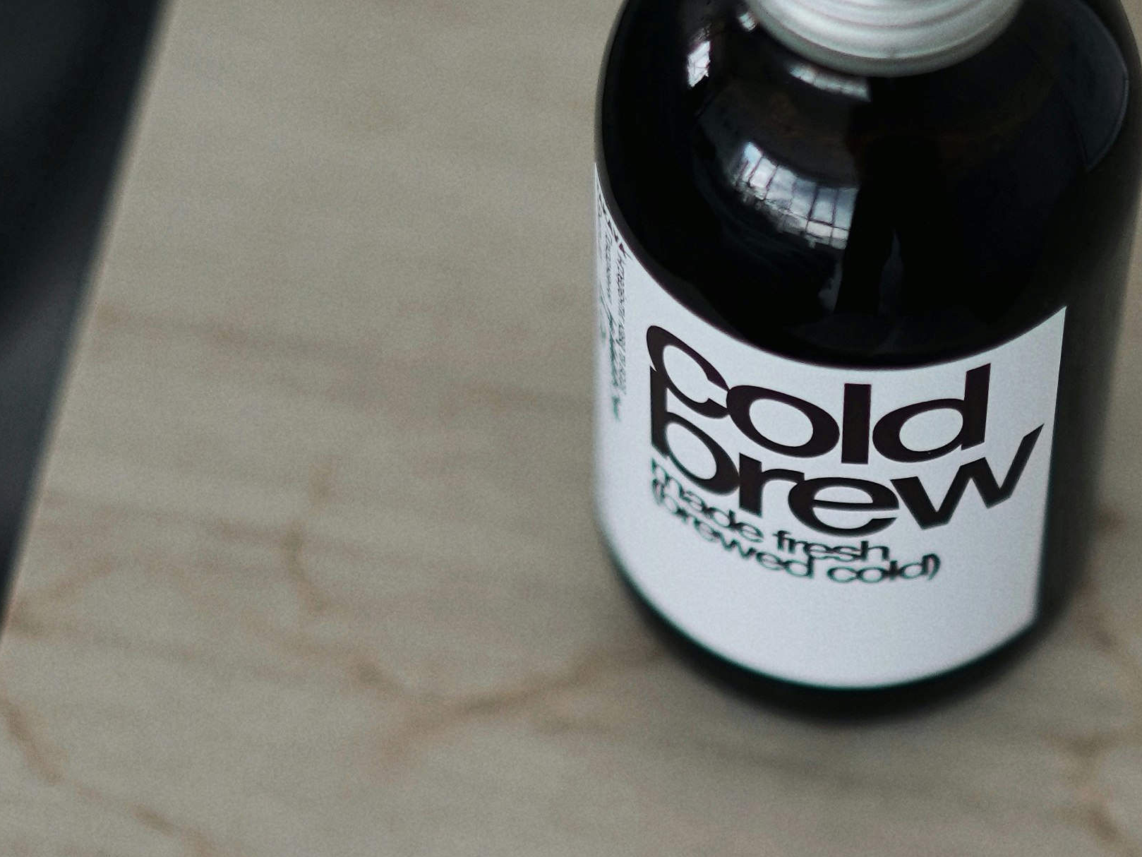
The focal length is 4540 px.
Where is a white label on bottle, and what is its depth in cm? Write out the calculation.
Location: (819, 489)
Edges: (598, 401), (1040, 570)
Span in pixels = sqrt((1040 - 598)^2 + (570 - 401)^2) = 473 px
Physical span: about 5.5 cm
Depth = focal length * physical span / span in pixels = 4540 * 5.5 / 473 = 52.8 cm
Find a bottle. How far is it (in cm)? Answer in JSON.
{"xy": [863, 238], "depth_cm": 48.7}
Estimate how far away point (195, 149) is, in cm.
59.1
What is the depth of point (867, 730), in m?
0.569
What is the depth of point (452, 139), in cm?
59.3
